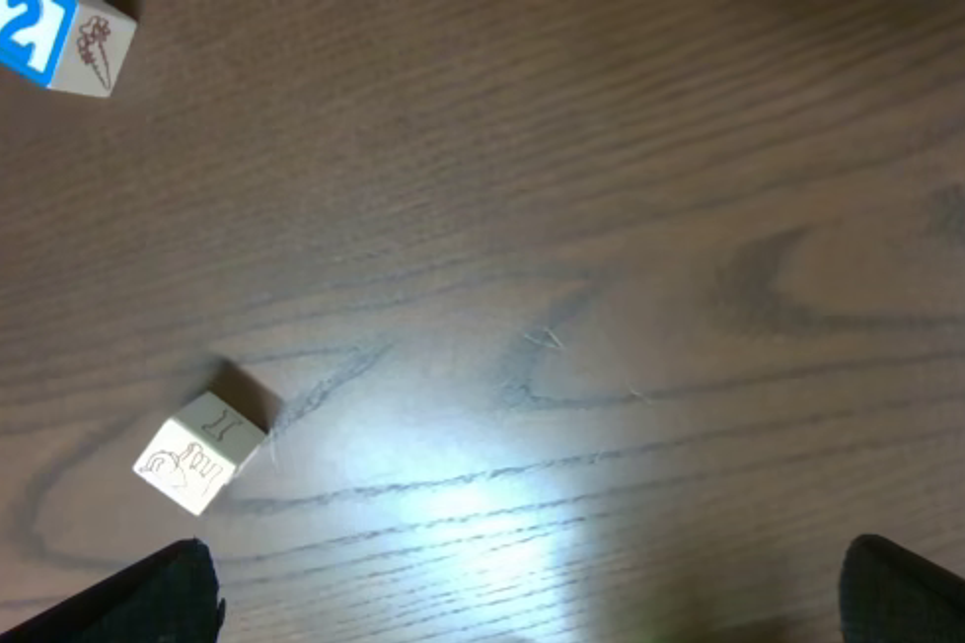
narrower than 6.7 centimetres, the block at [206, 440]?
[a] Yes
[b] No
[a] Yes
